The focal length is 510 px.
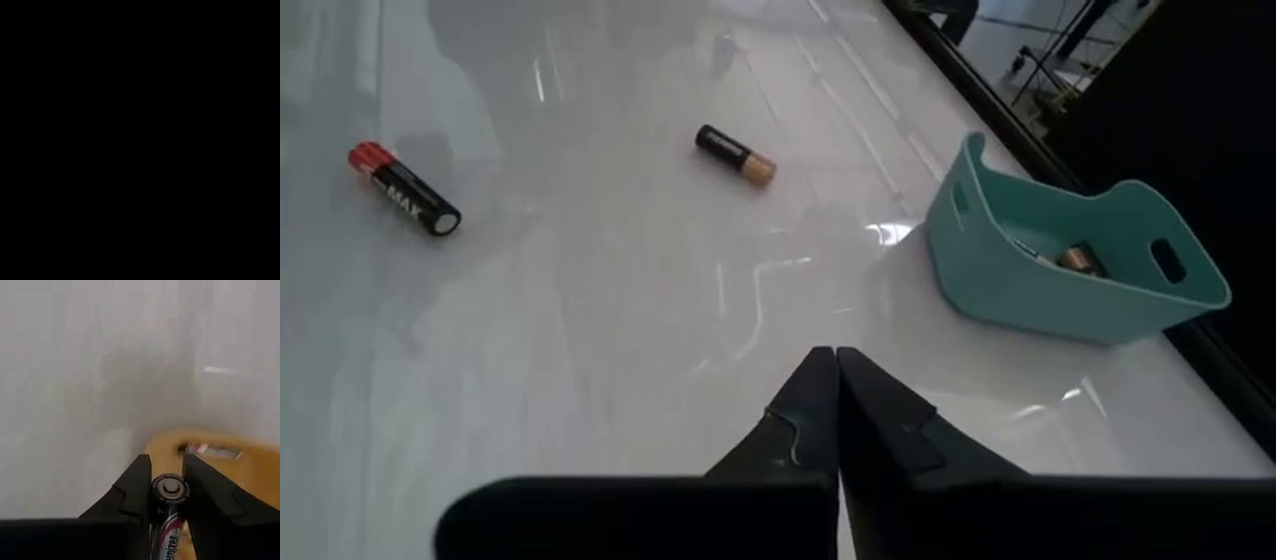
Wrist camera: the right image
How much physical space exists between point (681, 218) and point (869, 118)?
0.193 metres

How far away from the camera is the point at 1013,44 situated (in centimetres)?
314.2

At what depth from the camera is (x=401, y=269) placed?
0.194m

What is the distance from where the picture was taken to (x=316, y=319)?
0.572 ft

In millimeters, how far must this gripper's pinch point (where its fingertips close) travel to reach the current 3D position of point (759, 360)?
116

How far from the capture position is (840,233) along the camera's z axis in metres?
0.290

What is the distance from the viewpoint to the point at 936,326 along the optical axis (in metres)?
0.271

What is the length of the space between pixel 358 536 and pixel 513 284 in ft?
0.317

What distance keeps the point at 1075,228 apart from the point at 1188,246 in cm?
6.8

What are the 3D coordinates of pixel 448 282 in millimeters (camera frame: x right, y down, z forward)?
(-132, 0, 198)

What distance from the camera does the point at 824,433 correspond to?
0.068m

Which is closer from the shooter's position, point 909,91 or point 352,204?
point 352,204

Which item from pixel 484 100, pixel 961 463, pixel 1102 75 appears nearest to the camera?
pixel 961 463

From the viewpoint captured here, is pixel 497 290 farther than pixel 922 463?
Yes

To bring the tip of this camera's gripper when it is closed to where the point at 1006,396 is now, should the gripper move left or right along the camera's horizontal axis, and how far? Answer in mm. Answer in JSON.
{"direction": "right", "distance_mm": 104}

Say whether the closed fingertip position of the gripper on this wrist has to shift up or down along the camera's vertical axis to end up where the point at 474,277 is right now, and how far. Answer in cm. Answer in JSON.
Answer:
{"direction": "up", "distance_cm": 2.1}

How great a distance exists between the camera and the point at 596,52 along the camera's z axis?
1.044 feet

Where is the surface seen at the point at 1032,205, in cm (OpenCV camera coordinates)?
(16.9, -5.2, 33.9)

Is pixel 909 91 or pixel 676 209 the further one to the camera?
pixel 909 91

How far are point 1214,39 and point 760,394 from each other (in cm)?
138.3

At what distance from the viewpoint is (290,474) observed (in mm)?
147

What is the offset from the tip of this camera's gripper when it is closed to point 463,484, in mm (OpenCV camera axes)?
(-113, 46, 50)

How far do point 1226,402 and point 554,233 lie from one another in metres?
0.397

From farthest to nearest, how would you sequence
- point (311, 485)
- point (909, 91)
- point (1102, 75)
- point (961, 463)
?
point (1102, 75), point (909, 91), point (311, 485), point (961, 463)

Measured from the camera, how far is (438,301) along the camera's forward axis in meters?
0.192

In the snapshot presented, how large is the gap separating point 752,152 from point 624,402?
0.524 ft

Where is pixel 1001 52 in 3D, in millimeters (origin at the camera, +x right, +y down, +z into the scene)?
(1314, -1388, 3002)
